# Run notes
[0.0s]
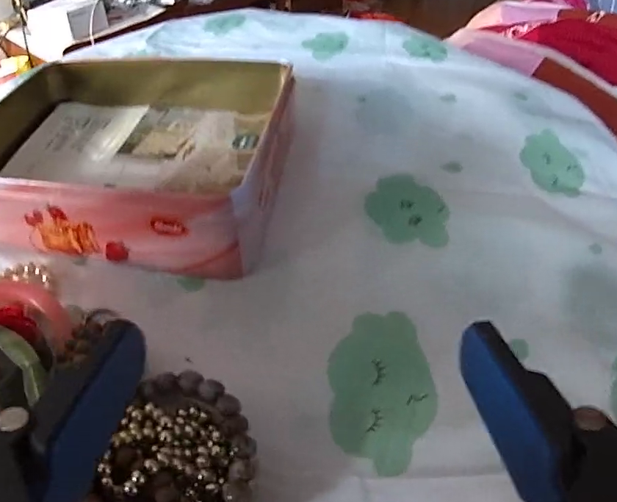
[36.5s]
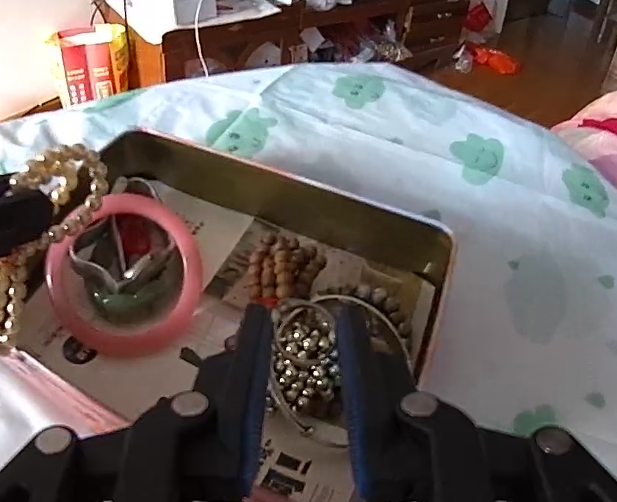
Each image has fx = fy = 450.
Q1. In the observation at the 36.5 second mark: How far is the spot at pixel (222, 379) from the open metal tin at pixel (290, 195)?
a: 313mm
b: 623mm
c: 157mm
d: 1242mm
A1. c: 157mm

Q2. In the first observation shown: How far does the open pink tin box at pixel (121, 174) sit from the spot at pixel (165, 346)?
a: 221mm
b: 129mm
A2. b: 129mm

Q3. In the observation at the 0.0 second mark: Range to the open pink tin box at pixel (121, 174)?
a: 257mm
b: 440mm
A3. a: 257mm

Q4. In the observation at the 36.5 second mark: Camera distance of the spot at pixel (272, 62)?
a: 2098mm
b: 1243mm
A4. b: 1243mm

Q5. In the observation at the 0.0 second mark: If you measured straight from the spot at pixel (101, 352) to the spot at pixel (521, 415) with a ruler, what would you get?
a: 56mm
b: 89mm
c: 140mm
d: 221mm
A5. b: 89mm

